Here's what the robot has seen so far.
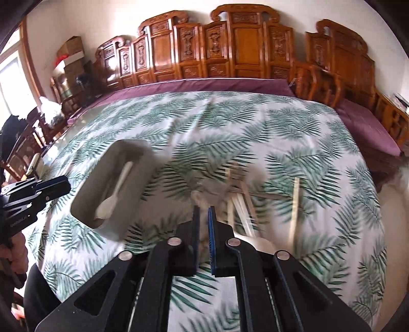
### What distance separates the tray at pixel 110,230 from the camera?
about 20.5 cm

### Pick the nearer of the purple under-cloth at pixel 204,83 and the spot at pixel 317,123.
the spot at pixel 317,123

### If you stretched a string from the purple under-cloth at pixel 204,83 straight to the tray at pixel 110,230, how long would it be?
about 103.8 cm

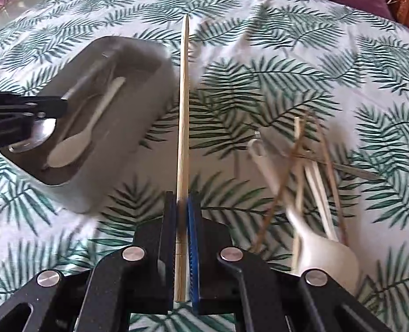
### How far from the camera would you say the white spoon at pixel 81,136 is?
about 27.7 cm

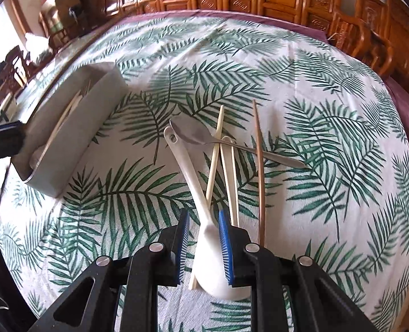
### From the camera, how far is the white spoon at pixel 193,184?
about 15.6 cm

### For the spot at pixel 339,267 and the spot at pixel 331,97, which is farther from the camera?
the spot at pixel 331,97

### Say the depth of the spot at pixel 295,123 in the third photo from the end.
about 38.0 cm

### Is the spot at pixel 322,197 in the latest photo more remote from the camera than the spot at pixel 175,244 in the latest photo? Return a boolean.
true

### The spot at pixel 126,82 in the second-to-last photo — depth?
about 32.8 cm

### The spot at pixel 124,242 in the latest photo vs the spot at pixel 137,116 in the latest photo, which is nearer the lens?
the spot at pixel 124,242 in the latest photo

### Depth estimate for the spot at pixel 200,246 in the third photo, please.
about 13.3 cm

